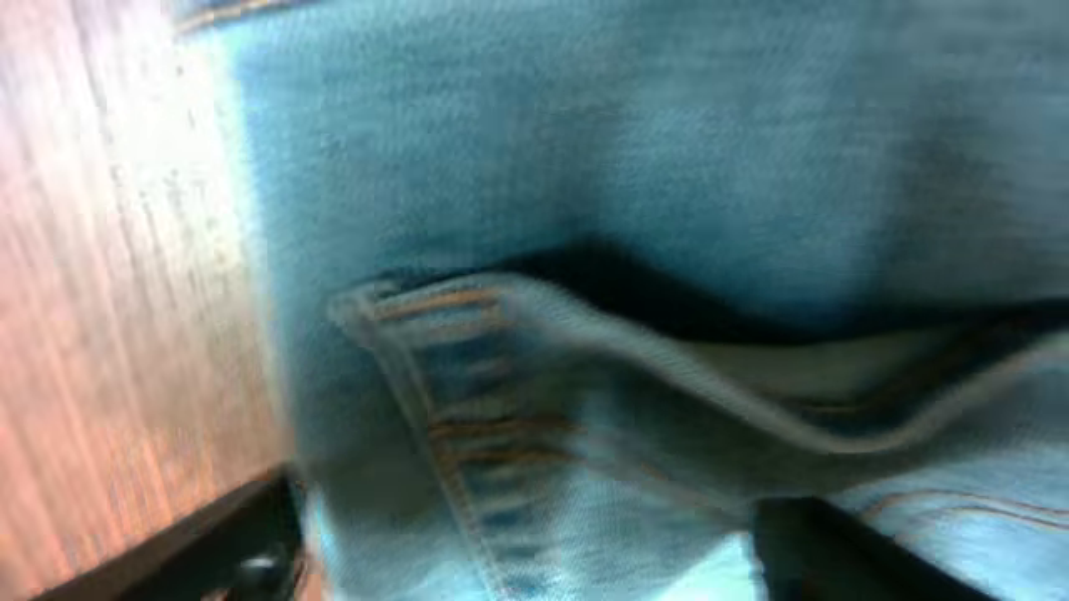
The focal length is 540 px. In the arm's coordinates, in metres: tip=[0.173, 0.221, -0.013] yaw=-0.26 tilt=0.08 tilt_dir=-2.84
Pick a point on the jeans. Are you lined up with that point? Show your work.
Jeans: pixel (618, 202)
Going straight down, the gripper lands at: (531, 493)
Offset right in the picture ≈ 0.011 m
Offset up in the picture ≈ 0.053 m
Picture right, in the arm's axes = (cos(yaw), sin(yaw)) = (cos(-0.26), sin(-0.26)) = (0.966, -0.257)
Picture up, in the arm's axes = (-sin(yaw), cos(yaw)) = (0.257, 0.966)
Move = offset right × picture right + offset up × picture up = 0.011 × (0.966, -0.257) + 0.053 × (0.257, 0.966) = (0.024, 0.048) m
Goal = tip + move = (0.173, 0.221) + (0.024, 0.048) = (0.197, 0.269) m
Distance to move = √(0.024² + 0.048²) = 0.054 m
Lined up (within 0.02 m)? 0.054 ≥ 0.02, so no
